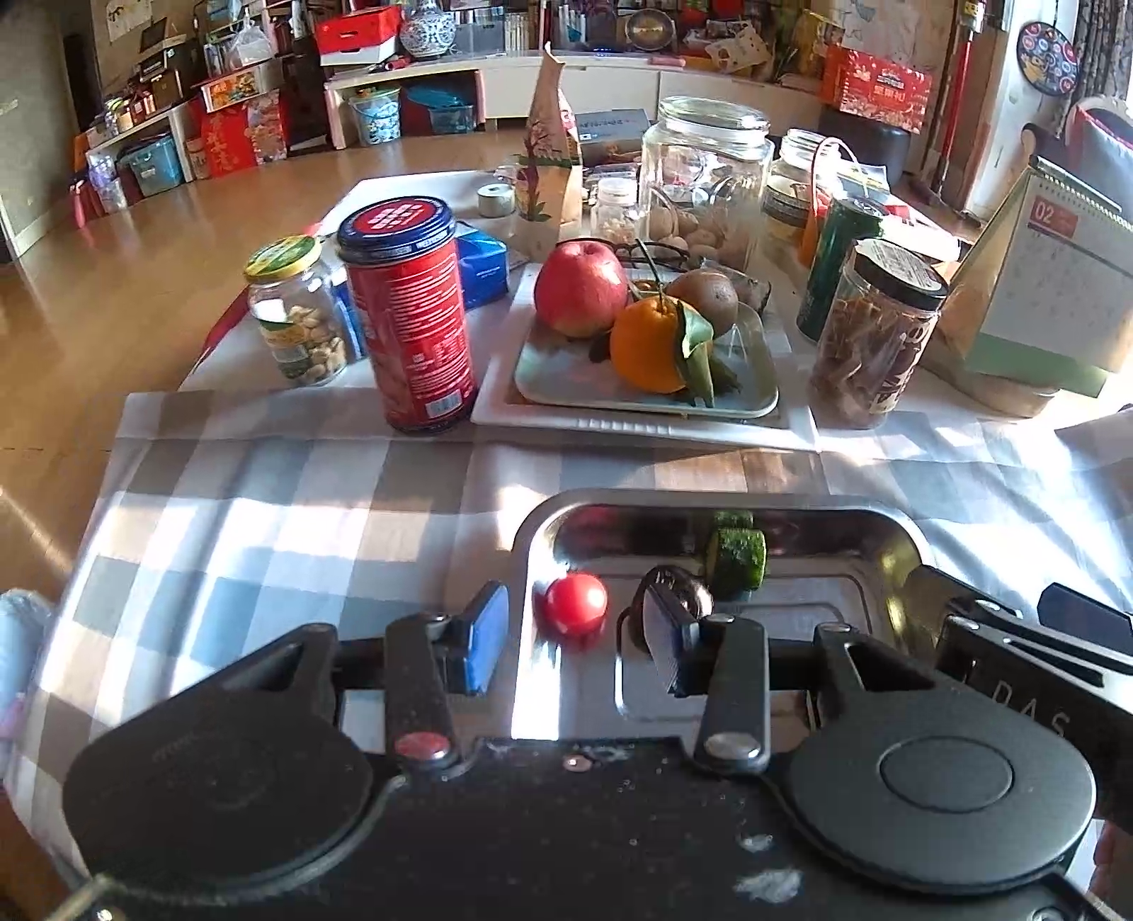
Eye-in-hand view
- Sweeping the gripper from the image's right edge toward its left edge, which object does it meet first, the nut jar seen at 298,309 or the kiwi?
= the kiwi
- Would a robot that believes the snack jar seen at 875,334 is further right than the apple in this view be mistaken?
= no
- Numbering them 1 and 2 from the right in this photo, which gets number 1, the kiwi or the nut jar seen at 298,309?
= the kiwi
